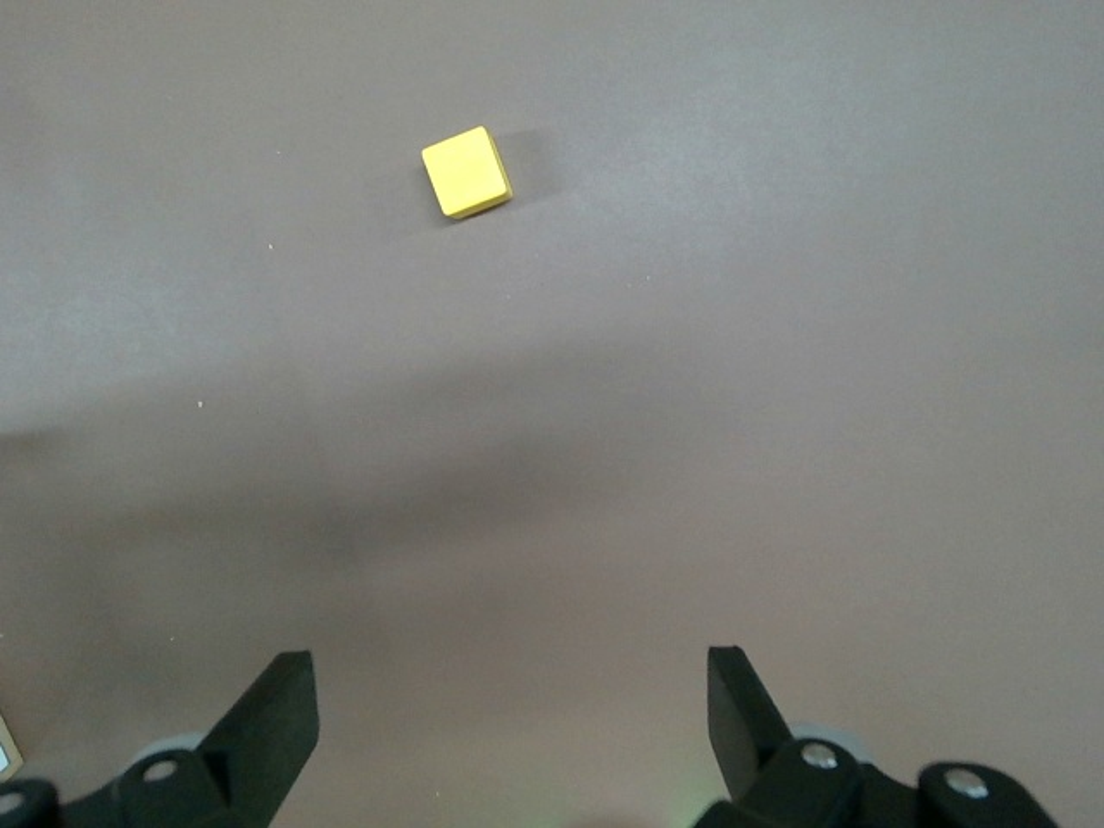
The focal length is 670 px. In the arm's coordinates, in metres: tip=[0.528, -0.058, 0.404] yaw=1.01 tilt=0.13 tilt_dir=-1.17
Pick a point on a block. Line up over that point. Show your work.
Block: at (466, 168)
Spot straight below the gripper: (573, 382)
Offset right in the image ~ -0.075 m
Offset up in the image ~ 0.167 m
Image right, in the arm's axes = (cos(yaw), sin(yaw)) = (cos(1.01), sin(1.01)) = (0.532, 0.847)
Image up, in the arm's axes = (-sin(yaw), cos(yaw)) = (-0.847, 0.532)
Move = offset right * image right + offset up * image up = -0.075 * (0.532, 0.847) + 0.167 * (-0.847, 0.532) = (-0.181, 0.025) m
New position = tip + move = (0.528, -0.058) + (-0.181, 0.025) = (0.347, -0.033) m
Length of the move = sqrt((-0.181)**2 + 0.025**2) = 0.183 m
Lined up already (within 0.02 m)? 0.183 >= 0.02, so no
